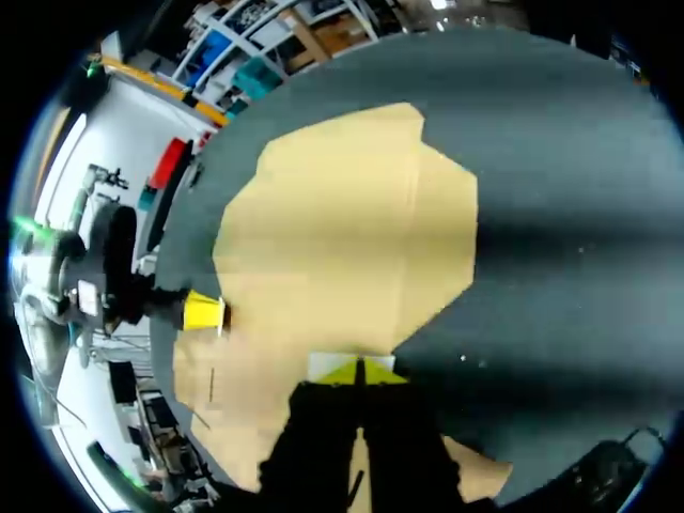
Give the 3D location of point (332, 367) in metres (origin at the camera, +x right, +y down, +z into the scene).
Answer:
(-0.015, 0.057, 0.128)

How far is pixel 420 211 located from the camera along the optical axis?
4.84 inches

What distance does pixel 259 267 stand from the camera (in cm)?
18.3

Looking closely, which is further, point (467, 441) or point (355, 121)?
point (355, 121)

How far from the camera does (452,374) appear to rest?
0.099 meters

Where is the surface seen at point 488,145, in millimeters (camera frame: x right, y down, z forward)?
(86, -84, 109)

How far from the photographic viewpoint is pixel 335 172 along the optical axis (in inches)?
6.37

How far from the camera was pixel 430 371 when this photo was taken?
0.343ft

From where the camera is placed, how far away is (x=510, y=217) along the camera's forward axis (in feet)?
0.323

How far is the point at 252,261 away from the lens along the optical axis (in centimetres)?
19.0

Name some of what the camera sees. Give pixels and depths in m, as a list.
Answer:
- cardboard (342,235): 0.146 m

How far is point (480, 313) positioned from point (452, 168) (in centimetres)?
8.7

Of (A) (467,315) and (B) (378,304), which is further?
(B) (378,304)

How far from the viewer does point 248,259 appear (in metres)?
0.194

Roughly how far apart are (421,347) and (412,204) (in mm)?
82

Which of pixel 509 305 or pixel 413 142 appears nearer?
pixel 509 305

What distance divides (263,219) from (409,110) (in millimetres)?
163

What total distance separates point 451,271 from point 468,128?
10.5 cm
